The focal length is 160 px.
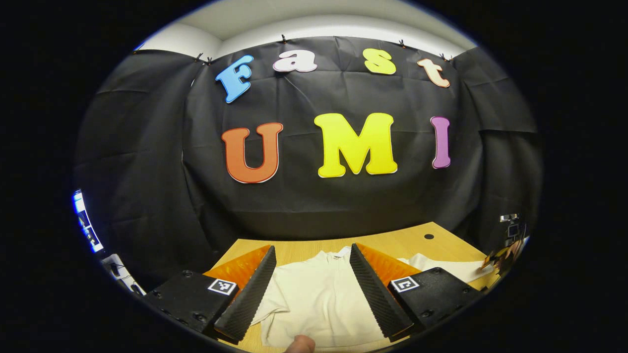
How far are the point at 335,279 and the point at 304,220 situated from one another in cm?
34.1

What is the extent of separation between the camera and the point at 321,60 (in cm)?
61.8

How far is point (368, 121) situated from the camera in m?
0.63

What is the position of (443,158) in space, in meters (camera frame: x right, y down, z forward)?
(0.679, -0.111, 0.621)

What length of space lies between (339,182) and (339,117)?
1.046 ft

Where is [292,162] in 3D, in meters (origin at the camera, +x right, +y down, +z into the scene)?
(-0.092, -0.066, 0.667)

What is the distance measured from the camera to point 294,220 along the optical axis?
698 millimetres

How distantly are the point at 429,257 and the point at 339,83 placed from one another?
0.96m

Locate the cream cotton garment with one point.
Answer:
(315, 301)

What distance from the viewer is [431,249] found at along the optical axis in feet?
1.59

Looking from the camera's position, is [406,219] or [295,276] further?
[406,219]

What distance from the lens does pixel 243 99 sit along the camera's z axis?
656 millimetres

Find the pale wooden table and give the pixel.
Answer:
[395,242]

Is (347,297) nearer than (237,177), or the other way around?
(347,297)

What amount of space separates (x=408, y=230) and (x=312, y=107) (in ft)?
2.74

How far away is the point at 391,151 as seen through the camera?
2.105ft

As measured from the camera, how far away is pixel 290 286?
387mm

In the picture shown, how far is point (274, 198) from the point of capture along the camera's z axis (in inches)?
27.17
